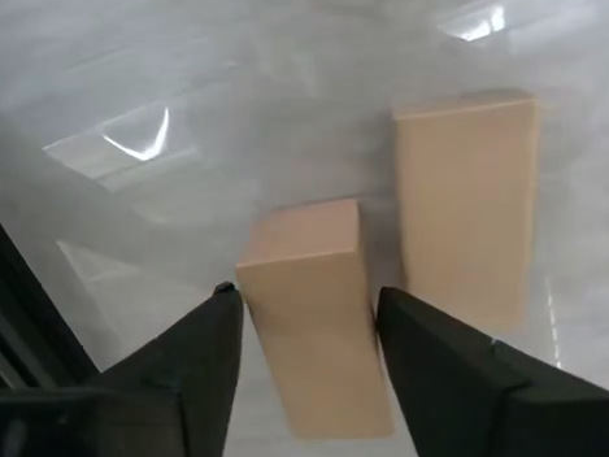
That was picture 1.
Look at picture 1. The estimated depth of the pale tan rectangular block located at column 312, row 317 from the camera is 10.5 cm.
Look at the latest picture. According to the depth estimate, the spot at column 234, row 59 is 11.0 cm from the camera.
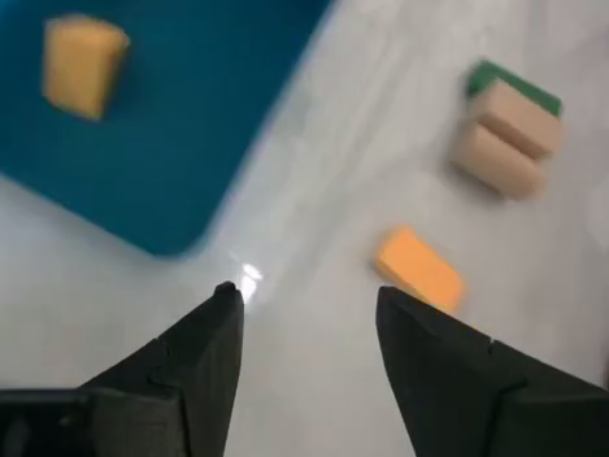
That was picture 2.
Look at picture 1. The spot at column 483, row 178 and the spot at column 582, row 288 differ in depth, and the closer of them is the spot at column 483, row 178.
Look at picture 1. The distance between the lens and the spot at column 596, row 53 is 10.1 cm.
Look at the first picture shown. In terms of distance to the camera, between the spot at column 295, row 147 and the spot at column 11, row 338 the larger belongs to the spot at column 11, row 338.
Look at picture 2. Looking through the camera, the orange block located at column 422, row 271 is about 28.1 cm away.
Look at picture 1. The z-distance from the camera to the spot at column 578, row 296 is 13.1 cm.
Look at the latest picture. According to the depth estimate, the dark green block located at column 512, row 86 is 33.3 cm from the camera.
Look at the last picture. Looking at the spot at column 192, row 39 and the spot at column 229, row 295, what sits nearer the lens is the spot at column 229, row 295.
